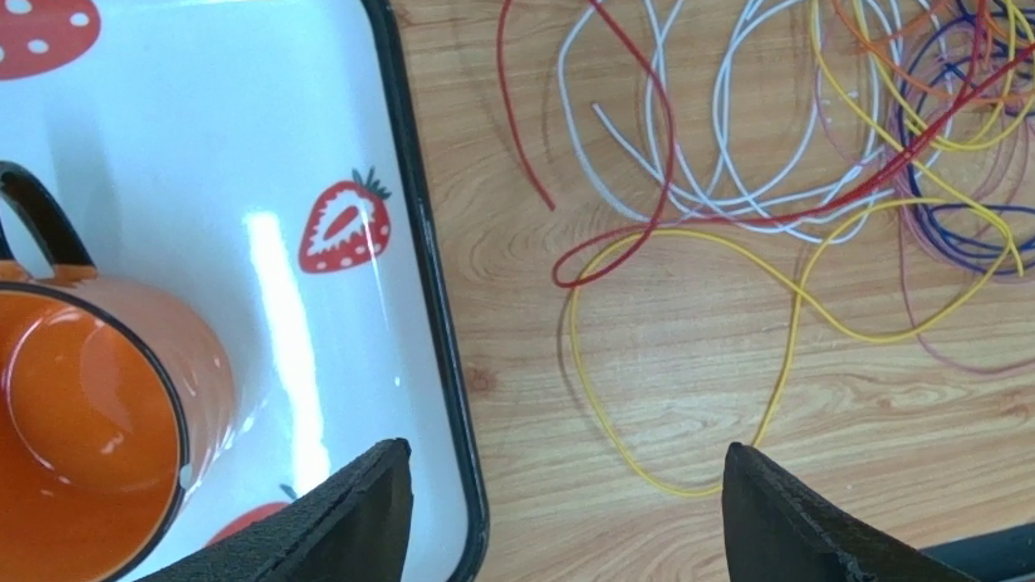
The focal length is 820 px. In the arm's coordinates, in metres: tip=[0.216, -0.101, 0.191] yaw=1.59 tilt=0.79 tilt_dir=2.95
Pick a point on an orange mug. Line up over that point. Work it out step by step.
Orange mug: pixel (1, 439)
Where the gripper would land: (472, 357)
Gap right in the image ≈ -0.163 m
Gap up in the image ≈ -0.025 m
Image right, in the arm's axes = (cos(yaw), sin(yaw)) = (cos(1.59), sin(1.59)) = (-0.019, 1.000)
Image up, in the arm's axes = (-sin(yaw), cos(yaw)) = (-1.000, -0.019)
Move = gap right × image right + gap up × image up = -0.163 × (-0.019, 1.000) + (-0.025) × (-1.000, -0.019) = (0.028, -0.163) m
Target = tip + move = (0.216, -0.101) + (0.028, -0.163) = (0.244, -0.264) m
Length of the move = √(0.028² + (-0.163)²) = 0.165 m
Lined up before moving (within 0.02 m)? 0.165 ≥ 0.02, so no
